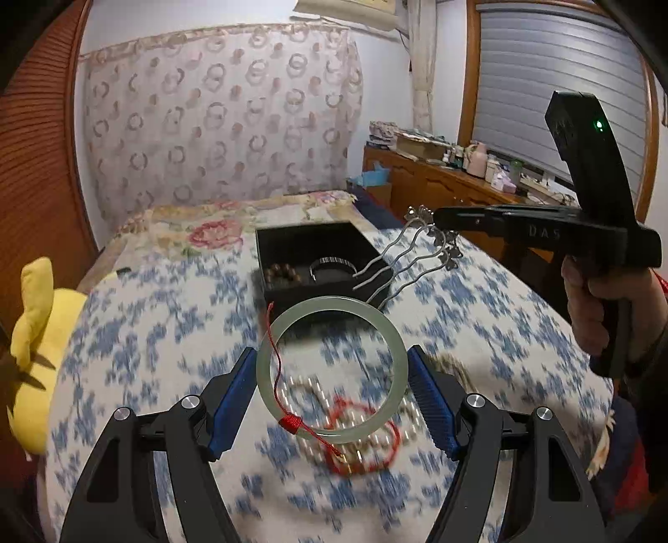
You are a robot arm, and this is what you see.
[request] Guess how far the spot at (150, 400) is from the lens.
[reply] I'd say 168 mm.
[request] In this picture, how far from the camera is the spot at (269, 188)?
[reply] About 2017 mm from the camera.
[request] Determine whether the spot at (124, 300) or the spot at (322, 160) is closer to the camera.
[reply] Should be the spot at (124, 300).
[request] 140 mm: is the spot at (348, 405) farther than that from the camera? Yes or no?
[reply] yes
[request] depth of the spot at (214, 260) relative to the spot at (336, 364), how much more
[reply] 121 mm.
